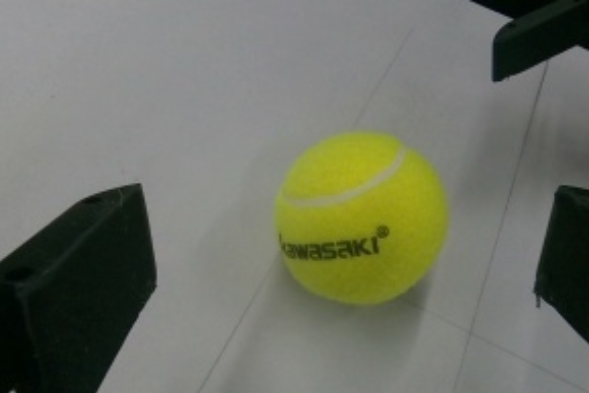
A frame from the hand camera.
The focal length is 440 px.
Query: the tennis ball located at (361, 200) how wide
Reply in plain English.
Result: Close to 6.2 cm.
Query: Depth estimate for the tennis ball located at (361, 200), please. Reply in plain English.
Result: It's about 14.6 cm away.
